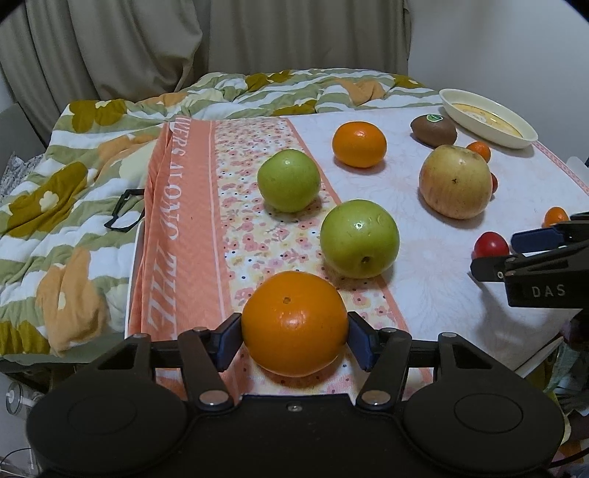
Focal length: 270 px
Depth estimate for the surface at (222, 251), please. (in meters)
0.215 meters

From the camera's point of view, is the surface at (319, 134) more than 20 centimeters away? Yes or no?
Yes

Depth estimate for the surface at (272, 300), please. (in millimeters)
128 millimeters

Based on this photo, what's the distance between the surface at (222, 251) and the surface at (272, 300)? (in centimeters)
10.2 centimeters

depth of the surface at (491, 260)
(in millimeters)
151 millimeters

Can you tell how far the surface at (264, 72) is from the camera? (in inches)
48.0 inches

